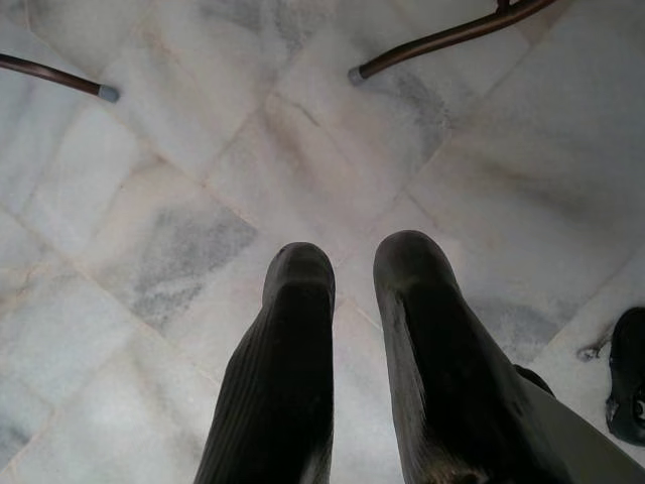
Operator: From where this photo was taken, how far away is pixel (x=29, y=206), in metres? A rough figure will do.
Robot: 0.73 metres from the camera.
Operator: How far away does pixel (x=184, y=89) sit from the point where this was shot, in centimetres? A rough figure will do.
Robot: Approximately 69 centimetres.
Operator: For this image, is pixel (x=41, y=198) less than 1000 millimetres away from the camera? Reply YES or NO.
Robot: YES
